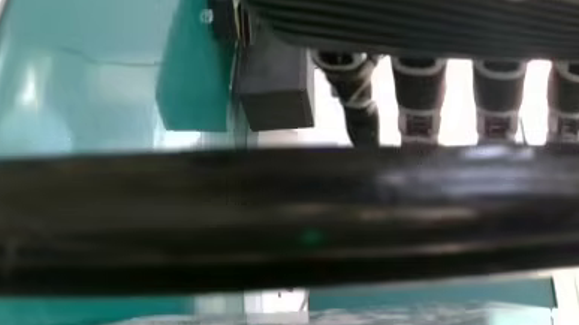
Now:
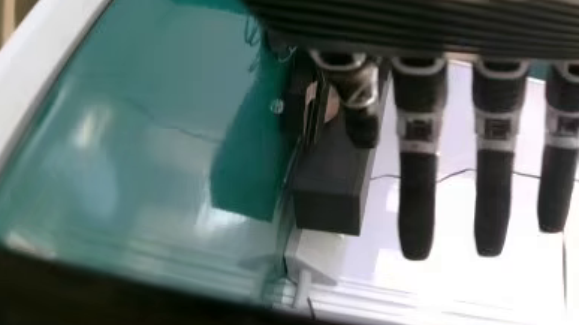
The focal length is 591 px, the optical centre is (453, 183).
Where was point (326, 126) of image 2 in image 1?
[261, 26]
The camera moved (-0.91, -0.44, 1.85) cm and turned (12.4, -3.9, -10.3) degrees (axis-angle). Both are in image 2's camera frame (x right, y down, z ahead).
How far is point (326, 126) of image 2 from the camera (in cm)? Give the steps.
Match in image 1: (261, 26)
Lens distortion: too large to triangulate
Depth ≈ 76.3 cm
